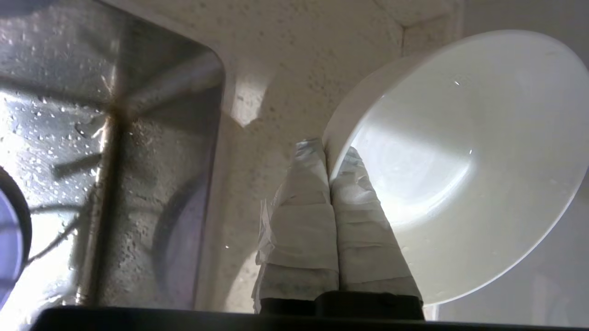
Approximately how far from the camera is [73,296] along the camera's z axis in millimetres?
326

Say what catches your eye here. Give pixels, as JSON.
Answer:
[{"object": "white bowl", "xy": [460, 161]}, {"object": "speckled counter", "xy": [298, 55]}]
